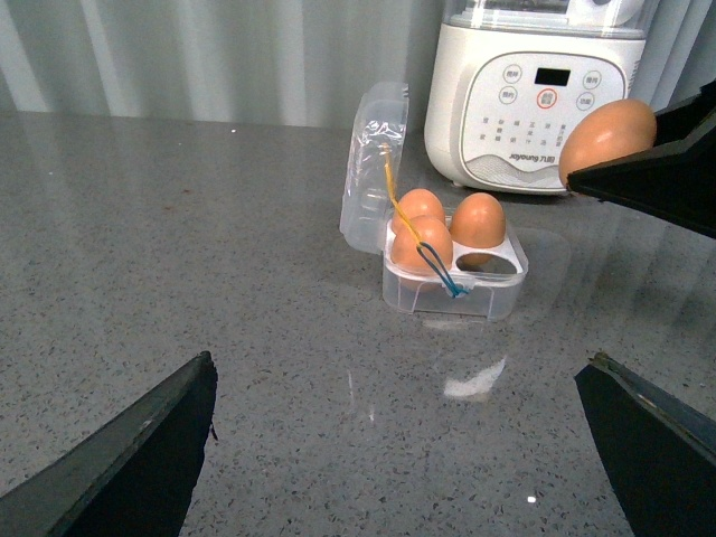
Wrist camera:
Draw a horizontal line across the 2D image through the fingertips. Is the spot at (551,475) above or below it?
below
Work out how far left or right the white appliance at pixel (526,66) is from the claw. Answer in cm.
right by 15.0 cm
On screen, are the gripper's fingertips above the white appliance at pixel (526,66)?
no
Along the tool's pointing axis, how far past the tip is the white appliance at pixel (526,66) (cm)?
approx. 38.1 cm
